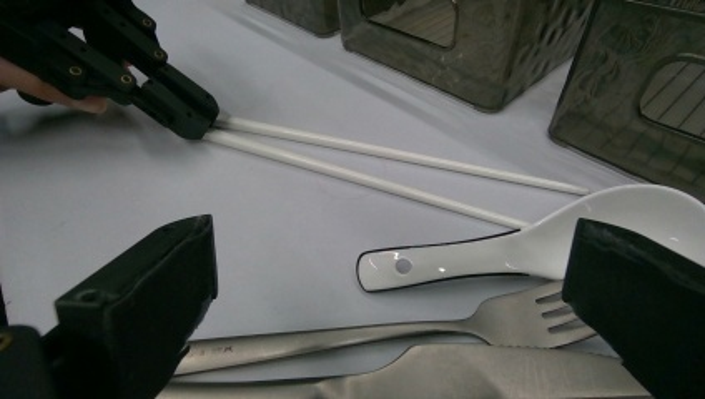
Query: The surface at (463,376) to the white ceramic spoon located at (532,245), how far? (Unit: inches) Number only.
Result: 2.5
Query: The knife located at (464,378) to the surface at (687,105), how far? (Unit: inches) Number only.
Result: 8.5
Query: The surface at (562,15) to the fork located at (399,330), how far? (Unit: inches) Number only.
Result: 8.1
Query: The surface at (687,67) to the surface at (95,25), how far? (Unit: inches) Number only.
Result: 14.6
Query: The surface at (44,300) to the surface at (391,281), how far? (Unit: inches) Number only.
Result: 6.6
